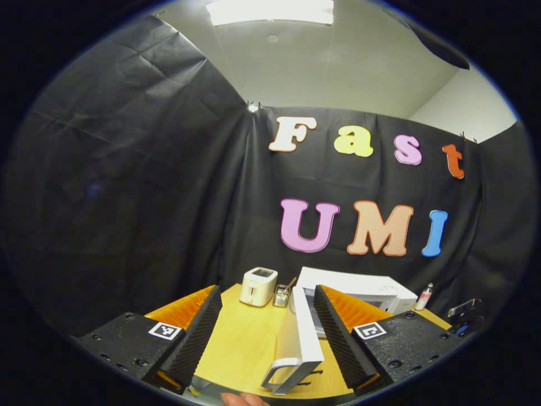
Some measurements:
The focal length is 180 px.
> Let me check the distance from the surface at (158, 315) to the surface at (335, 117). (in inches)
Approximately 50.1 in
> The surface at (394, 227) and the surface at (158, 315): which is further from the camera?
The surface at (394, 227)
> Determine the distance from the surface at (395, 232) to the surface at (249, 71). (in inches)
Approximately 91.8 in
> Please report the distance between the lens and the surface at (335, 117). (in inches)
Approximately 39.4 in
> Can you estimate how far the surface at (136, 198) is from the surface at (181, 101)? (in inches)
Approximately 19.1 in
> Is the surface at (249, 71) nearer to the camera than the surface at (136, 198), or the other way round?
The surface at (136, 198)
